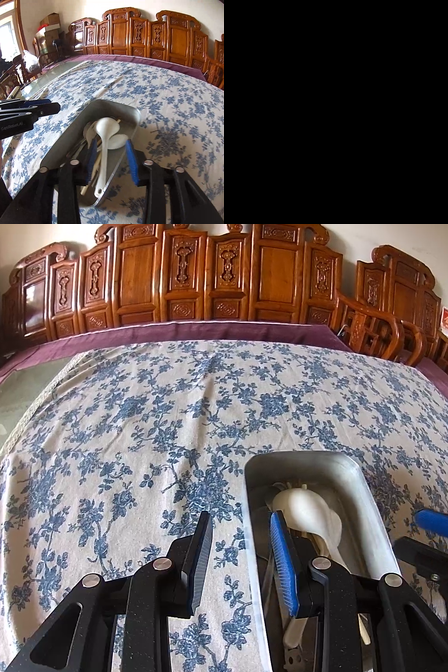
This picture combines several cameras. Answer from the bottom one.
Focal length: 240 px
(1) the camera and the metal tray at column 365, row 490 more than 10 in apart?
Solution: No
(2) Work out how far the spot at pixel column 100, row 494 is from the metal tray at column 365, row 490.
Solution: 291 mm
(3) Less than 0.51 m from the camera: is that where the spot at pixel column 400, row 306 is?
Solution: No
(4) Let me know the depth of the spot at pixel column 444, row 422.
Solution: About 390 mm.
